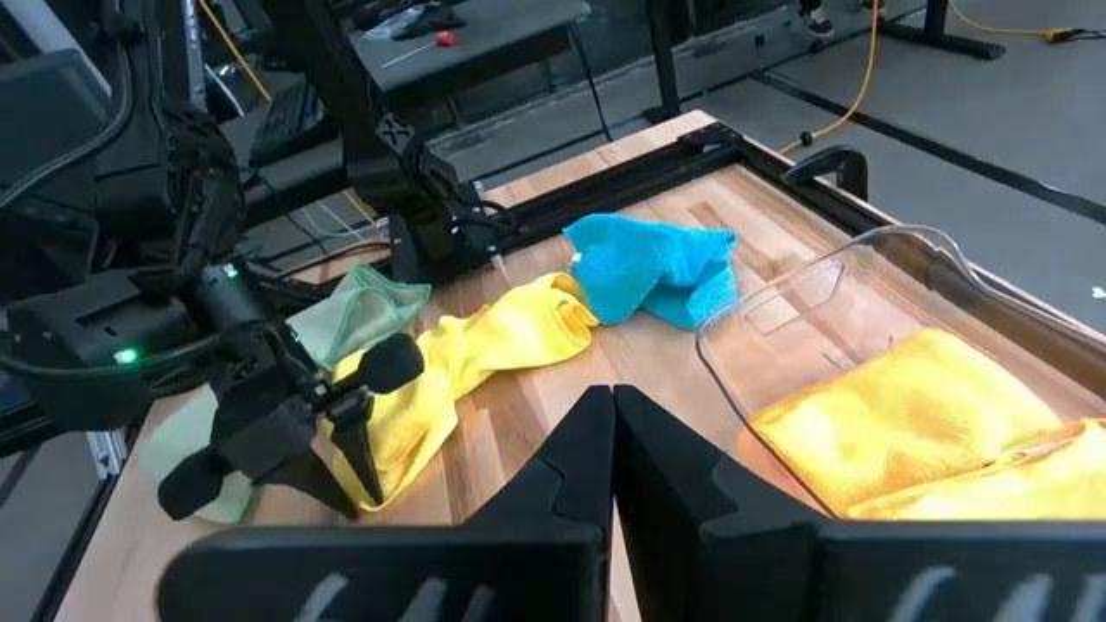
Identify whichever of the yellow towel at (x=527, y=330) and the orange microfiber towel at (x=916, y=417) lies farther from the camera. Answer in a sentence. The yellow towel lies farther out.
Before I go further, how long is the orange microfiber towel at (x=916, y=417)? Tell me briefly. around 12.9 centimetres
